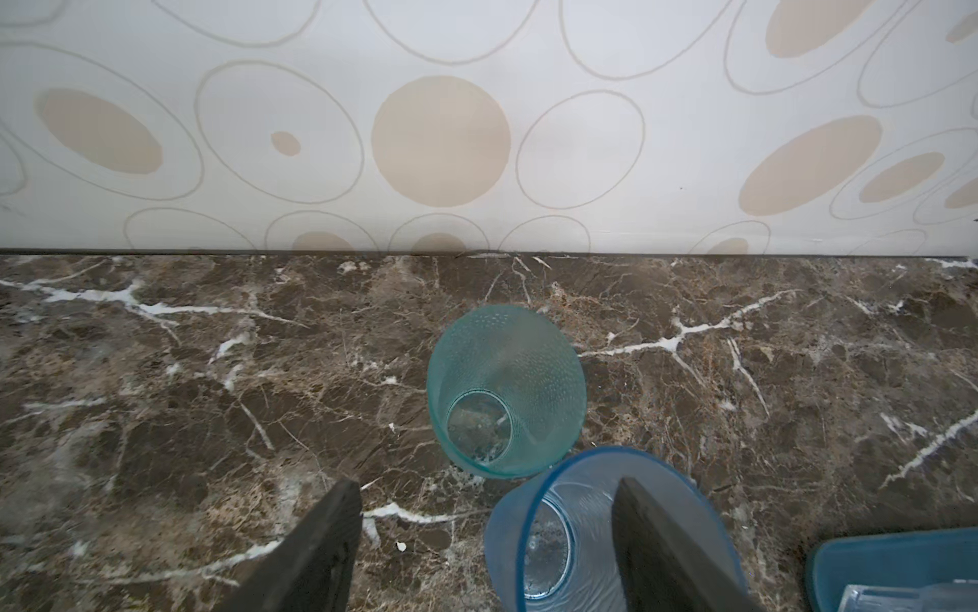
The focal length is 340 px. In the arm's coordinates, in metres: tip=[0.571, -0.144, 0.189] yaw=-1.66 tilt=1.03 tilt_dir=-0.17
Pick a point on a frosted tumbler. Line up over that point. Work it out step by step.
Frosted tumbler: pixel (487, 436)
Where the gripper would land: (451, 517)
Gap right in the picture: about 0.026 m
Gap up in the picture: about 0.050 m
Picture right, in the arm's axes = (cos(yaw), sin(yaw)) = (cos(-1.66), sin(-1.66)) = (-0.089, -0.996)
Picture up, in the arm's axes = (-sin(yaw), cos(yaw)) = (0.996, -0.089)
Move = gap right * picture right + gap up * picture up = 0.026 * (-0.089, -0.996) + 0.050 * (0.996, -0.089) = (0.047, -0.030) m
Goal = tip + move = (0.571, -0.144) + (0.047, -0.030) = (0.618, -0.174) m
Distance to move = sqrt(0.047^2 + (-0.030)^2) = 0.056 m
Lined up before moving (within 0.02 m)? 0.056 >= 0.02, so no
